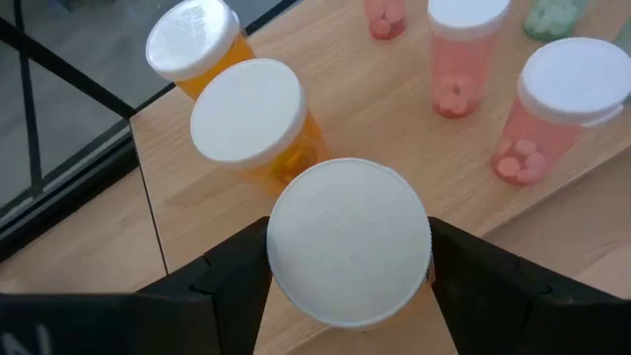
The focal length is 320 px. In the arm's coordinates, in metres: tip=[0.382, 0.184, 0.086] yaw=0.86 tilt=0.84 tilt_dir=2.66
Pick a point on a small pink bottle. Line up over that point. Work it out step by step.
Small pink bottle: pixel (575, 79)
Where the gripper would land: (347, 236)
Gap right in the picture ≈ 0.071 m
Gap up in the picture ≈ 0.033 m
Picture right, in the arm's axes = (cos(yaw), sin(yaw)) = (cos(0.86), sin(0.86)) = (0.652, 0.758)
Picture up, in the arm's axes = (-sin(yaw), cos(yaw)) = (-0.758, 0.652)
Move = gap right × picture right + gap up × picture up = 0.071 × (0.652, 0.758) + 0.033 × (-0.758, 0.652) = (0.021, 0.075) m
Target = tip + move = (0.382, 0.184) + (0.021, 0.075) = (0.403, 0.259) m
Length of the move = √(0.021² + 0.075²) = 0.078 m
Lined up to begin with (within 0.02 m)? 0.078 ≥ 0.02, so no
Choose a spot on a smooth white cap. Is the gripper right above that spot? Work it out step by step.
Smooth white cap: pixel (248, 116)
Where the gripper would land: (347, 236)
Gap right in the picture ≈ -0.030 m
Gap up in the picture ≈ 0.038 m
Picture right, in the arm's axes = (cos(yaw), sin(yaw)) = (cos(0.86), sin(0.86)) = (0.652, 0.758)
Picture up, in the arm's axes = (-sin(yaw), cos(yaw)) = (-0.758, 0.652)
Move = gap right × picture right + gap up × picture up = -0.030 × (0.652, 0.758) + 0.038 × (-0.758, 0.652) = (-0.048, 0.002) m
Target = tip + move = (0.382, 0.184) + (-0.048, 0.002) = (0.334, 0.186) m
Length of the move = √((-0.048)² + 0.002²) = 0.048 m
Lined up (within 0.02 m)? 0.048 ≥ 0.02, so no
